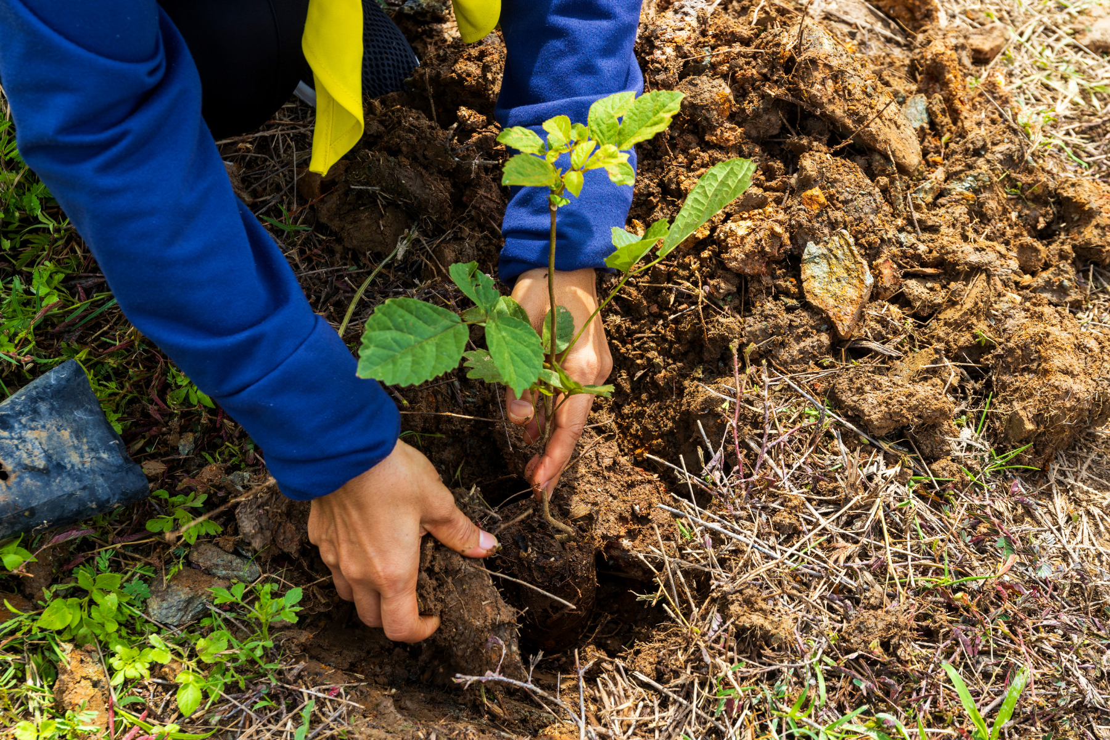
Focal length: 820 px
- further back: the rock at (846,94) or the grey stone at (183,598): The rock.
- bigger object the rock at (846,94) | the grey stone at (183,598): The rock.
